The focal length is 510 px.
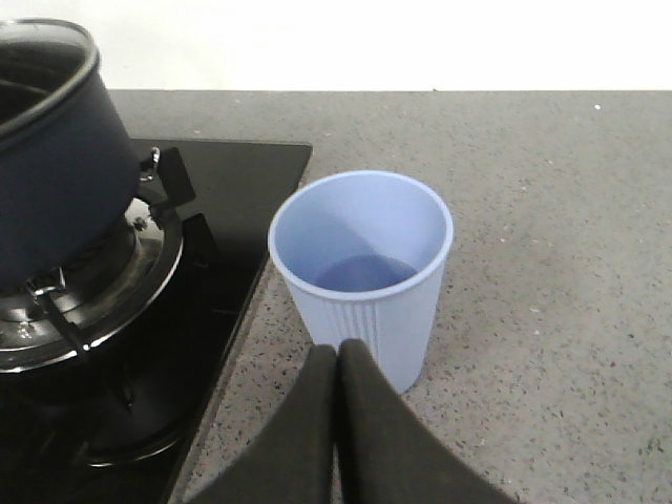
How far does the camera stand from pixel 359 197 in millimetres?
266

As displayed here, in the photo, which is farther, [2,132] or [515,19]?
[515,19]

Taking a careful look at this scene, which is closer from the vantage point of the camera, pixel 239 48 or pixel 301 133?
pixel 301 133

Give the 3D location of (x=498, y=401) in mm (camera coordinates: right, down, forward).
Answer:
(84, 86, 276)

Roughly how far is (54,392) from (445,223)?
0.248m

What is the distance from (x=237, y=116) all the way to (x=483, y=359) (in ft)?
1.129

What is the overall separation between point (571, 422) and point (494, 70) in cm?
34.4

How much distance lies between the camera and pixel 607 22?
444mm

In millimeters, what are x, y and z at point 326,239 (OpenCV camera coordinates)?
(-7, -1, 273)

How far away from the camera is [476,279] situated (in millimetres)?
336

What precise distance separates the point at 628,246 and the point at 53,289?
35.5 centimetres

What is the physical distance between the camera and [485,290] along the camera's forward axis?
33.0 centimetres

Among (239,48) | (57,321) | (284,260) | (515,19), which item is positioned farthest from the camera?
(239,48)

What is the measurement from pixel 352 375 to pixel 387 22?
1.464 feet

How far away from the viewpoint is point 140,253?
37.1 centimetres

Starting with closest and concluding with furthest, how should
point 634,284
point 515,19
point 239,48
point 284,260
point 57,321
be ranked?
point 284,260 < point 57,321 < point 634,284 < point 515,19 < point 239,48

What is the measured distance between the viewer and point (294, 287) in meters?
0.218

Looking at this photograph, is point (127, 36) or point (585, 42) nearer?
point (585, 42)

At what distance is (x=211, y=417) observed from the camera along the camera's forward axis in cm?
28.7

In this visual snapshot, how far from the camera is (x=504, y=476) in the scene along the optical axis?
0.250m

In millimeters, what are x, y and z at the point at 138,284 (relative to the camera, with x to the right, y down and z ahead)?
(-137, 29, 351)

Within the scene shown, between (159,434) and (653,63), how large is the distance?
0.495m

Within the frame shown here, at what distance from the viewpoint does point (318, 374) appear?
0.307ft
